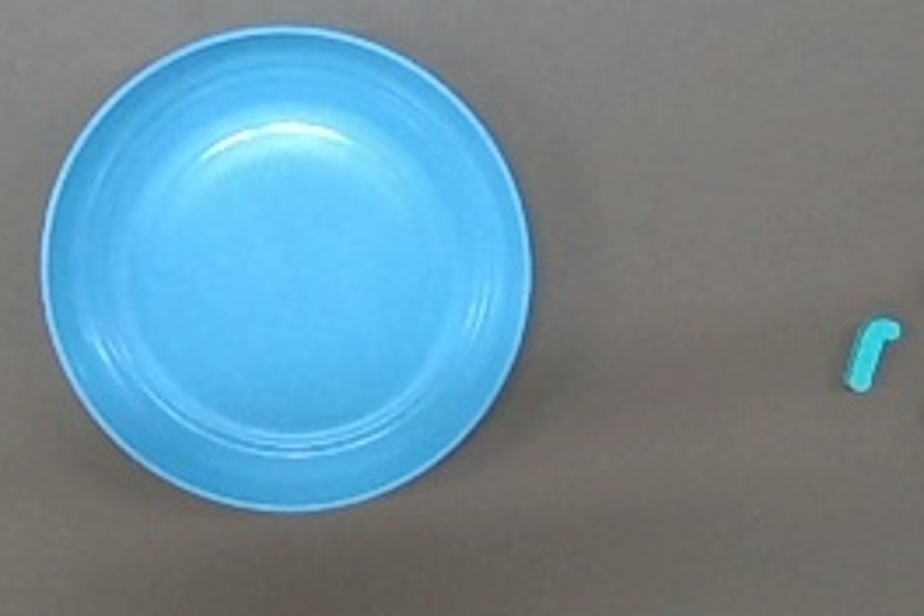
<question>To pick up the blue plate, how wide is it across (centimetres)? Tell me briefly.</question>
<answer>About 19.6 centimeters.</answer>
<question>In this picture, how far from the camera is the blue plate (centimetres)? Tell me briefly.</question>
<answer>56.6 centimeters, roughly.</answer>
